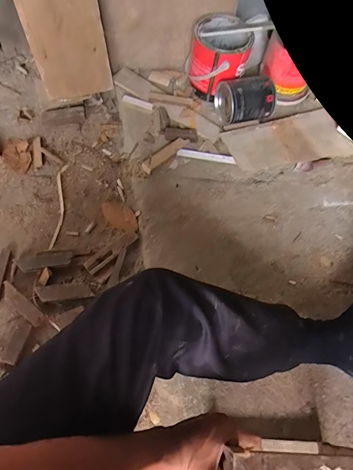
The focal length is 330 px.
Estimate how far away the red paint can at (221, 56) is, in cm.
89.0
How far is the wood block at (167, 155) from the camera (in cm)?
82.3
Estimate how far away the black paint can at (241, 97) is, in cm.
87.4
